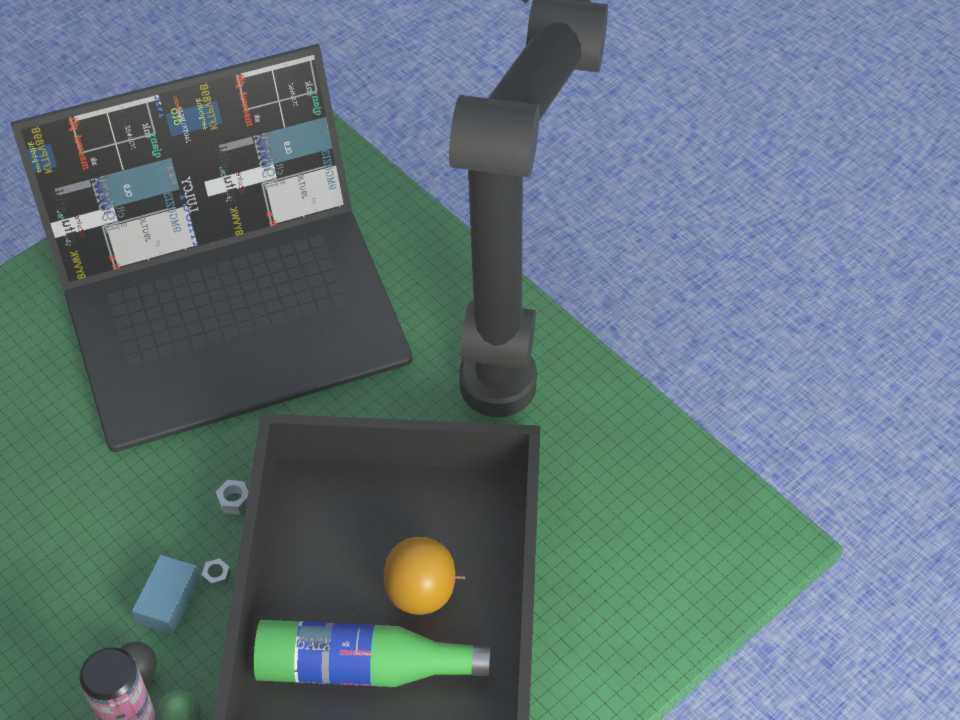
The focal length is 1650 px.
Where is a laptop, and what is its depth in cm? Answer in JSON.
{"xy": [209, 246], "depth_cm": 198.2}
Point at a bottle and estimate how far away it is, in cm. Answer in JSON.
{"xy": [358, 654], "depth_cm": 162.5}
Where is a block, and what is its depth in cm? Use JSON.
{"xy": [166, 594], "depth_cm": 169.7}
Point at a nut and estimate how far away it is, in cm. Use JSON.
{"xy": [213, 567], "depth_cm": 174.1}
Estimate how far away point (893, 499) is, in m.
2.546
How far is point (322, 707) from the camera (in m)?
1.654
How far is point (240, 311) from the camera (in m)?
1.930
